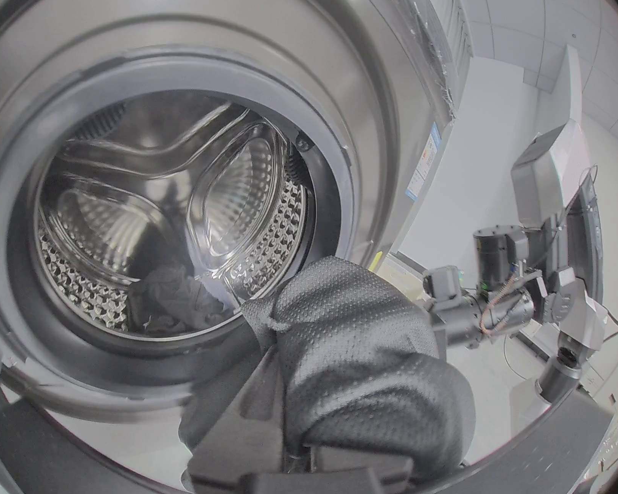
Nearer to camera: the drum @ x=233, y=201, or the spot at pixel x=226, y=328?
=> the spot at pixel x=226, y=328
Not the pixel distance, the real one: how far is the drum @ x=233, y=201 from the spot at pixel x=169, y=330 (cm)?
=> 30cm
how far away is the spot at pixel x=256, y=229 from the camera in this shot
Give it in cm.
=> 48cm
